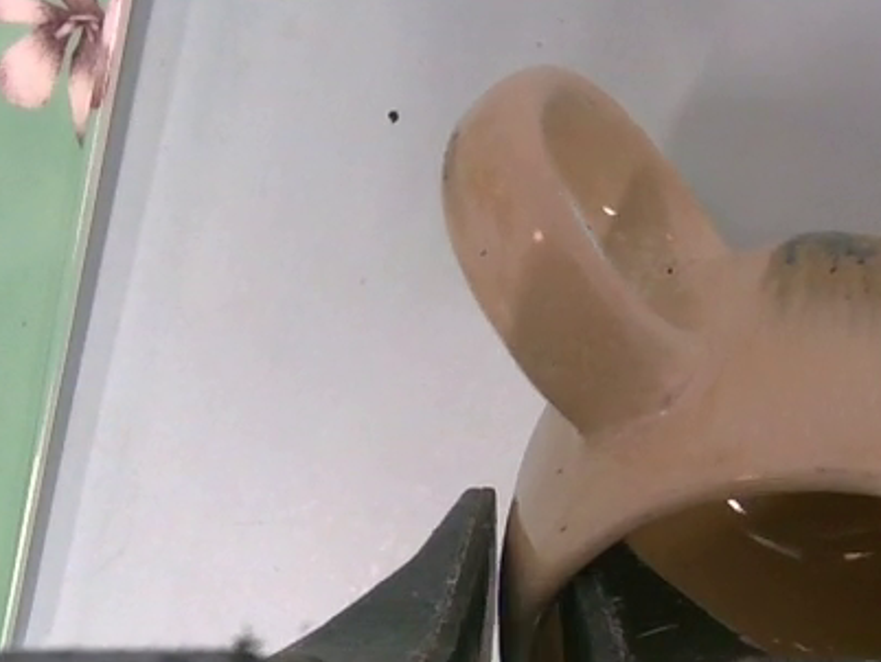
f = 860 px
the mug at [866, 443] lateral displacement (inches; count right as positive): 1.4
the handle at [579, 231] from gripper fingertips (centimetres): 6.3
